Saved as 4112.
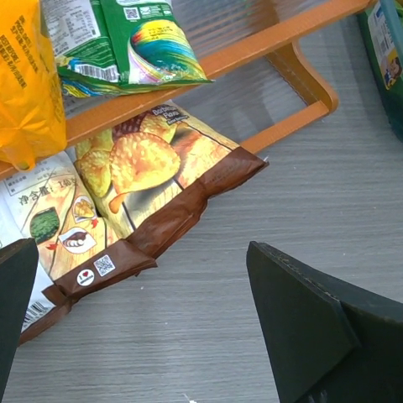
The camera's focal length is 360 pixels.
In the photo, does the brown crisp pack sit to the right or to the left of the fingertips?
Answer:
left
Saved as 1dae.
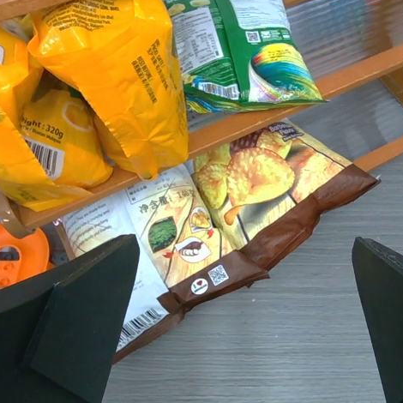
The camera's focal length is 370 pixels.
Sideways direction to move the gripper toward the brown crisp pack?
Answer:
right
